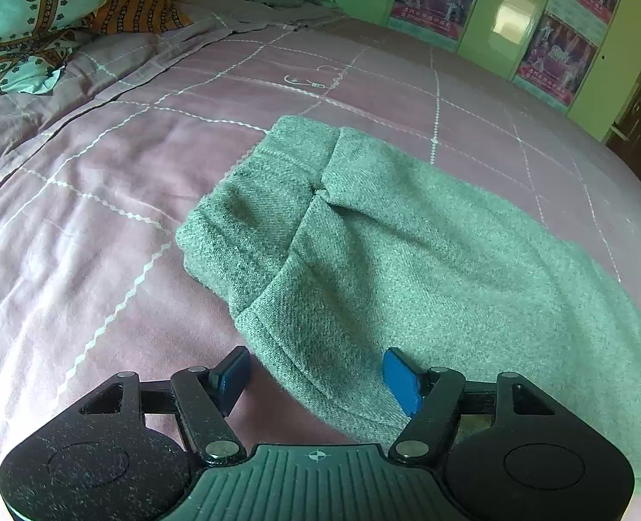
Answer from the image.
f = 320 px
* **measured depth of the surface at column 193, row 425:** 2.6 inches
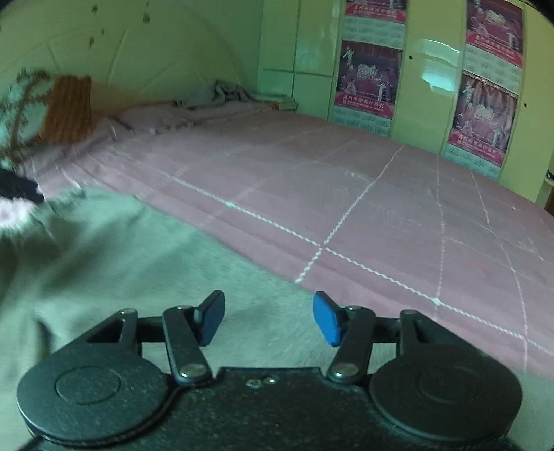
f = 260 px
* **measured depth of the surface at column 76, row 279:** 9.3 inches
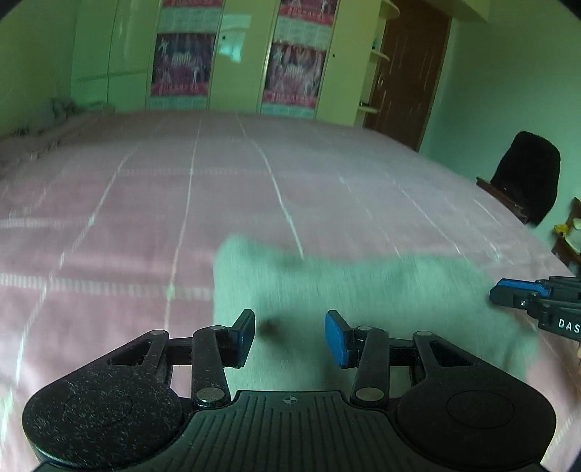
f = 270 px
* **measured depth of the surface at column 394, row 36:** 71.6 inches
